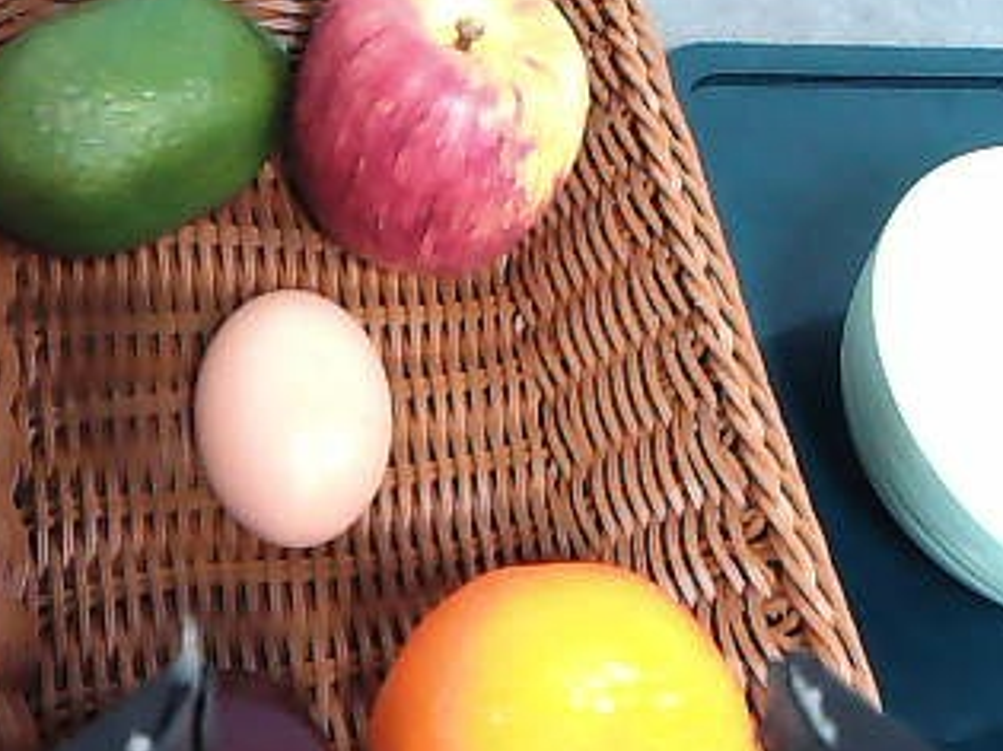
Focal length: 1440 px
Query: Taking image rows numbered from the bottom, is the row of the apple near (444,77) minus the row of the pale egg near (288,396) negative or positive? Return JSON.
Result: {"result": "positive"}
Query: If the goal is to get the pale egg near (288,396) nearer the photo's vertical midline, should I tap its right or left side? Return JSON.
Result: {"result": "left"}
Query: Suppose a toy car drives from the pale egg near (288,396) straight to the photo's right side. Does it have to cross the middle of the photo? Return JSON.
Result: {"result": "yes"}
